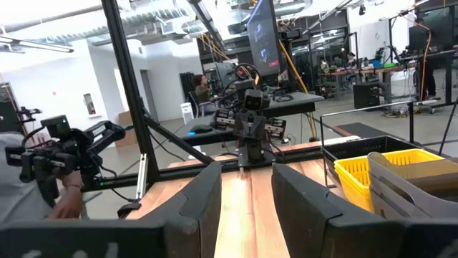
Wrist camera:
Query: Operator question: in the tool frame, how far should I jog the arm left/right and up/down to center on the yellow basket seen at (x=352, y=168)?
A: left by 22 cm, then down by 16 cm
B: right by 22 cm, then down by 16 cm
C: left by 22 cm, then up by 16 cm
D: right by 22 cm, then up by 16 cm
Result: B: right by 22 cm, then down by 16 cm
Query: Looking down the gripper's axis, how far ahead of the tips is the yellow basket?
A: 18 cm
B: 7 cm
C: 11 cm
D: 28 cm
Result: D: 28 cm
